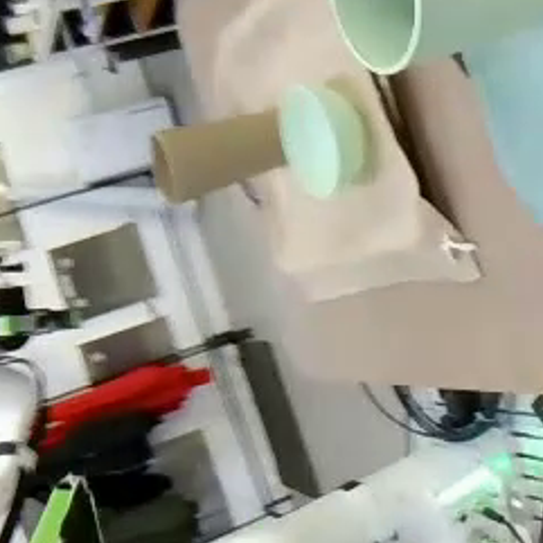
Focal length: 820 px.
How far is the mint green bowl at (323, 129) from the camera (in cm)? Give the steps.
Actual size ≈ 10.3 cm
Opposite edges: (314, 87), (335, 193)
Size in pixels = √((335 − 314)² + (193 − 87)²) = 108 px
Distance = focal length × actual size / size in pixels = 820 × 10.3 / 108 = 78.2 cm
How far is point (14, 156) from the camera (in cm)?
401.1
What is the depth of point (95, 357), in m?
4.14
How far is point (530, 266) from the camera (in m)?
0.64
